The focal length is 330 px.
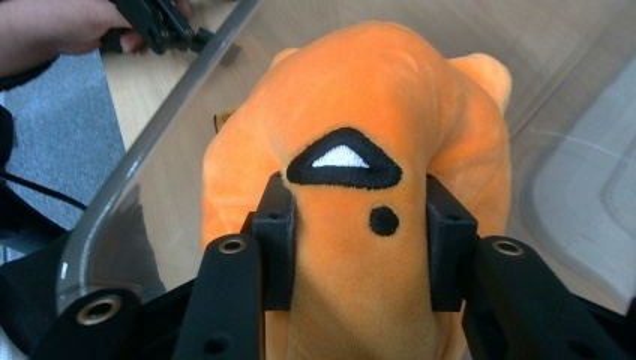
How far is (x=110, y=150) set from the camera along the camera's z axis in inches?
41.84

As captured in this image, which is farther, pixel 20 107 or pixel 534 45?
pixel 20 107

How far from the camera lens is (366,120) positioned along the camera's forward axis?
82 millimetres

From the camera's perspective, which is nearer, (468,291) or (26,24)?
(468,291)

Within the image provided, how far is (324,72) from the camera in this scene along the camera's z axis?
90 mm

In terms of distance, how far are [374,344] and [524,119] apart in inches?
9.48

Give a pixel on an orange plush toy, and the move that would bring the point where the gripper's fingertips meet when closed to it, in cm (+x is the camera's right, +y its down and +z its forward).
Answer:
[360,113], offset (0.2, -2.3, -2.9)

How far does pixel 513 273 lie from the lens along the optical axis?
62 millimetres

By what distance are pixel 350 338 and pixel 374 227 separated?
25mm

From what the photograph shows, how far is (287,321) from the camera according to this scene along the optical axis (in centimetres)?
7.6

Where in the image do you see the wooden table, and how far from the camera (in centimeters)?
[146,90], 31.0 centimeters

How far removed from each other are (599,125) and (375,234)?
0.26 metres

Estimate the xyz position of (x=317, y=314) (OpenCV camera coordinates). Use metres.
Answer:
(0.000, 0.031, 0.074)

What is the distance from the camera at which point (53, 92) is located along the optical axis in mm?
1218

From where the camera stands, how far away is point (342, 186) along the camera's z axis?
0.08 metres

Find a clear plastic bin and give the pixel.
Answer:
(143, 150)

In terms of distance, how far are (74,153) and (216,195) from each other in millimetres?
1242

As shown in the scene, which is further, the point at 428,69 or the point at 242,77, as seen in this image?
the point at 242,77

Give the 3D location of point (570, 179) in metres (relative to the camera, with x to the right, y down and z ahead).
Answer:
(0.173, 0.000, 0.221)

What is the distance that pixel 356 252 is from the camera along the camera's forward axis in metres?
0.07
